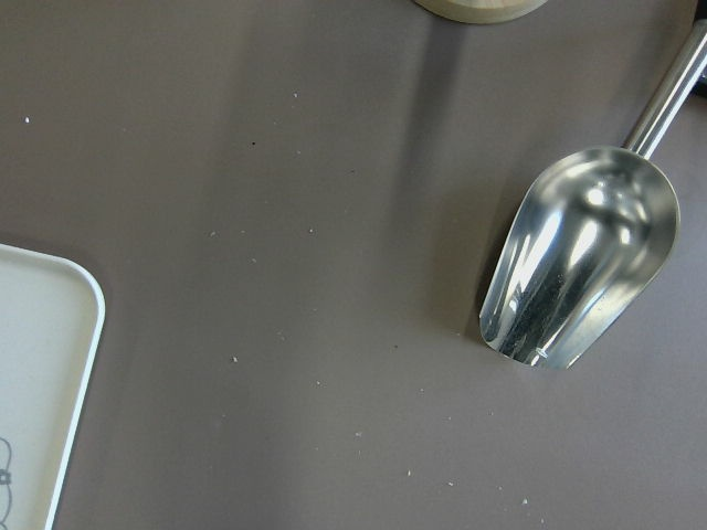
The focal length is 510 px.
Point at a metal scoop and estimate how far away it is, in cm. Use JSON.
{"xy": [592, 234], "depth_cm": 32.7}
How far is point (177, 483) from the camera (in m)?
0.332
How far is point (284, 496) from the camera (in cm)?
33.6
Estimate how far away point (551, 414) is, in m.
0.348
